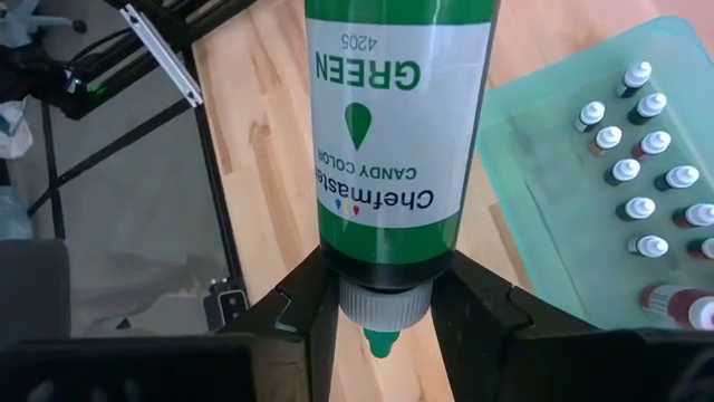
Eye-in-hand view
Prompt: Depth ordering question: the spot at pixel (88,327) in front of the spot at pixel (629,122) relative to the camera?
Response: no

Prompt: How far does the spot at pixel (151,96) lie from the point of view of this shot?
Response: about 1846 mm

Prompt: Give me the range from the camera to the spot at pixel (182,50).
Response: about 583 mm

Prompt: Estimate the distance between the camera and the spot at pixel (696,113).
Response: about 330 mm

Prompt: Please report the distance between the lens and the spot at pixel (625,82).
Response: about 332 mm

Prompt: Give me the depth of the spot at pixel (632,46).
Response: about 319 mm

